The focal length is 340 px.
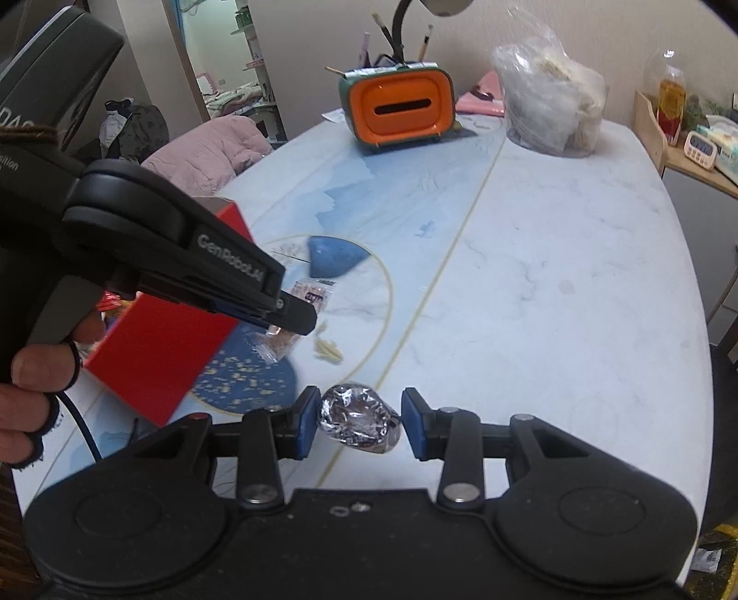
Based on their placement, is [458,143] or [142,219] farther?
[458,143]

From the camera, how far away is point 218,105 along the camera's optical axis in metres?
2.895

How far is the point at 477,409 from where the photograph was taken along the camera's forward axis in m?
0.240

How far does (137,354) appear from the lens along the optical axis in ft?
0.787

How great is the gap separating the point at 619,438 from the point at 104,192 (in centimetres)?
31.4

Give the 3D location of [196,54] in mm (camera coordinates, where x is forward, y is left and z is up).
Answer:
(2810, 1949, 3052)

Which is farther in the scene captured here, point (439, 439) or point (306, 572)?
point (439, 439)

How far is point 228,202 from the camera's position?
0.308m

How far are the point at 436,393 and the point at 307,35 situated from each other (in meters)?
1.208

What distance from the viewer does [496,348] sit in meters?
0.271

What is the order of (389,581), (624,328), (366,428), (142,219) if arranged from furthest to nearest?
1. (624,328)
2. (366,428)
3. (142,219)
4. (389,581)

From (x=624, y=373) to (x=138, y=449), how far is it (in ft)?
1.047

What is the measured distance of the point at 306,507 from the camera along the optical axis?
0.054 m

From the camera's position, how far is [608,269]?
0.985ft

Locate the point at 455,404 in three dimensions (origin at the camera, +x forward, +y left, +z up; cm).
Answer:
(24.7, -7.0, -6.8)

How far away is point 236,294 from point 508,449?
94 millimetres

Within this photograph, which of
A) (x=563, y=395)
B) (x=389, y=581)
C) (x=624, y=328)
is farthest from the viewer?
(x=624, y=328)

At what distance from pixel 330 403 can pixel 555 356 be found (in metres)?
0.214

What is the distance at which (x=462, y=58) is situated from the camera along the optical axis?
2.448 feet

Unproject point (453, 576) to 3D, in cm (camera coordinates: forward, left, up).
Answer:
(3.8, -1.3, -3.8)

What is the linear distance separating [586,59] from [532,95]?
412 millimetres

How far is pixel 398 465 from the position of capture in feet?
0.737

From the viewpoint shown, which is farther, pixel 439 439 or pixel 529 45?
pixel 529 45
